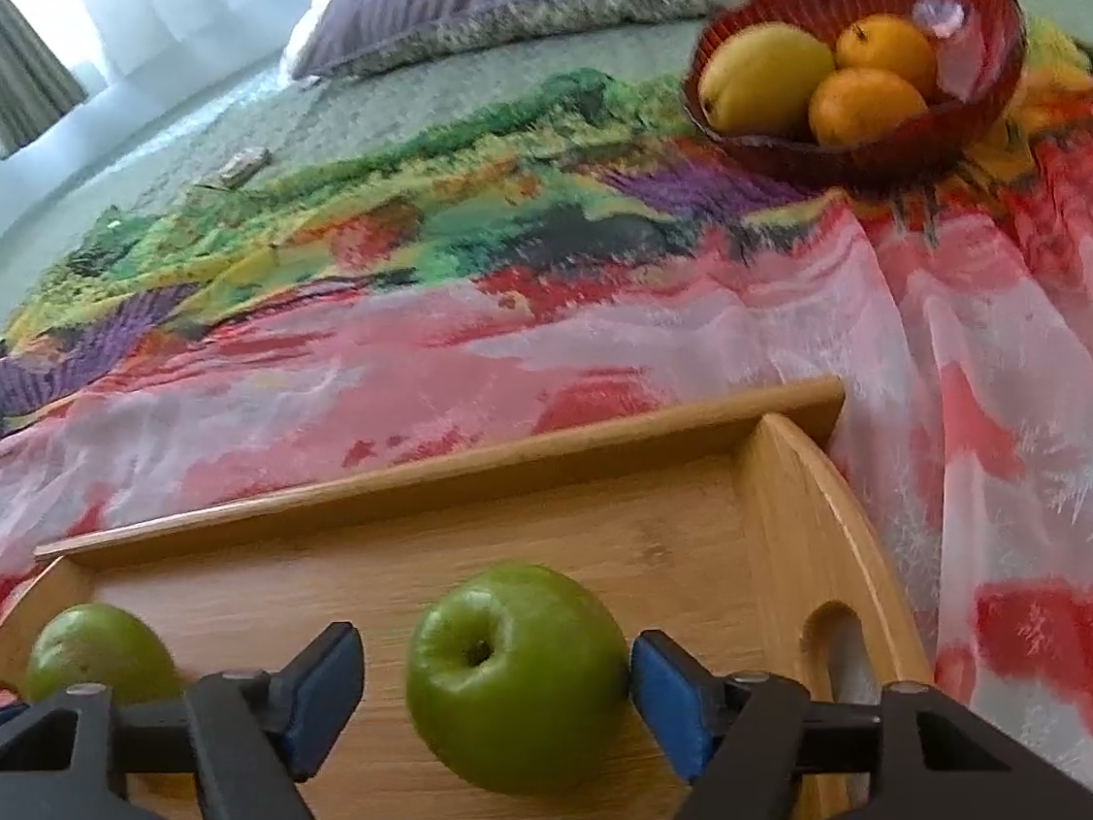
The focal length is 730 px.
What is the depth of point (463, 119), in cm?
52.7
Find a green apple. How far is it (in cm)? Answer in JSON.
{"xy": [518, 688], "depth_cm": 12.7}
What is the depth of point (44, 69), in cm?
120.5
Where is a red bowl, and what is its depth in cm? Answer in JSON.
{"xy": [981, 21], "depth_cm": 27.1}
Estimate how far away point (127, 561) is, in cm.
30.6
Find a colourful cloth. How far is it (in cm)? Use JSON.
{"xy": [603, 332], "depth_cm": 30.6}
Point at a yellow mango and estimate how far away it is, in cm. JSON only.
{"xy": [763, 77], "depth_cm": 33.2}
